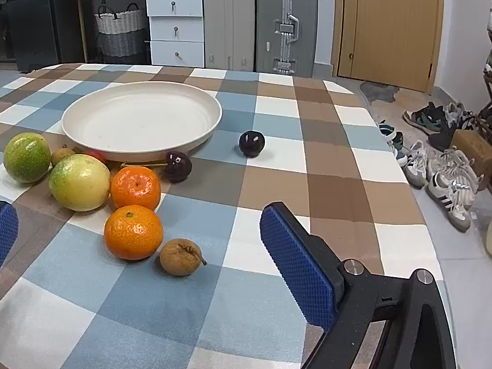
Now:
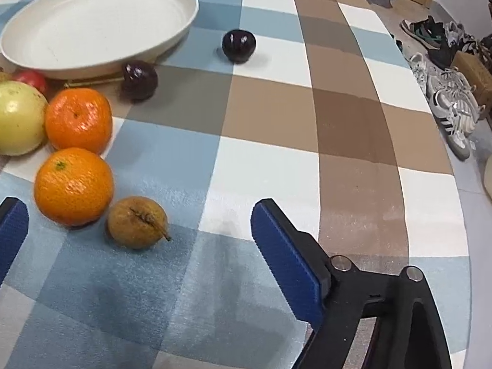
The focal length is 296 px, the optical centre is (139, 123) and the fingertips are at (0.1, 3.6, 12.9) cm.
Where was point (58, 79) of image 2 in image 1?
[114, 160]
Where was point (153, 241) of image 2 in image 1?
[193, 268]
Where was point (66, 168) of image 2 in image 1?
[133, 216]
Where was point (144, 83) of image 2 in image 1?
[181, 168]
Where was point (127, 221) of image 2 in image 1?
[176, 252]
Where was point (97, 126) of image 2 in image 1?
[151, 193]
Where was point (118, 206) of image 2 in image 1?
[168, 244]
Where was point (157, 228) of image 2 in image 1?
[197, 258]
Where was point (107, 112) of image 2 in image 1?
[158, 184]
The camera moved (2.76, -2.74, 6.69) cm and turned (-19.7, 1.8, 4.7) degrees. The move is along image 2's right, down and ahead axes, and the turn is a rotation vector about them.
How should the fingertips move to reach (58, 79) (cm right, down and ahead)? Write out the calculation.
Same point in image 1: (114, 160)
Lens distortion: too large to triangulate
Depth by eye: about 22.3 cm
Right of the camera: about -6.4 cm
Down from the camera: about -3.4 cm
From the fingertips = (right, down, depth) - fingertips = (-6.4, -3.4, 22.3) - (0.1, 3.6, 12.9) = (-6.5, -7.0, 9.4) cm
Would closing now pinch that exact spot? no
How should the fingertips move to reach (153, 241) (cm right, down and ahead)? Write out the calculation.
Same point in image 1: (193, 268)
Lens distortion: too large to triangulate
Depth by eye: about 13.0 cm
Right of the camera: about 0.7 cm
Down from the camera: about 5.5 cm
From the fingertips = (right, down, depth) - fingertips = (0.7, 5.5, 13.0) - (0.1, 3.6, 12.9) = (0.6, 1.9, 0.1) cm
Would closing now pinch that exact spot? no
